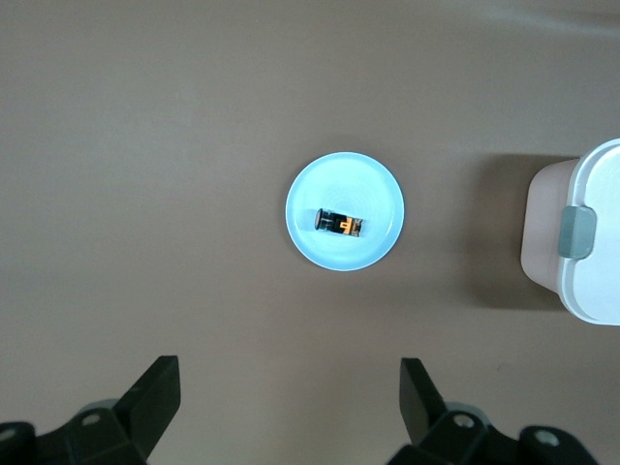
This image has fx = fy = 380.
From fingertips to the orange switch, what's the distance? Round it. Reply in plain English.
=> Around 41 centimeters to the orange switch.
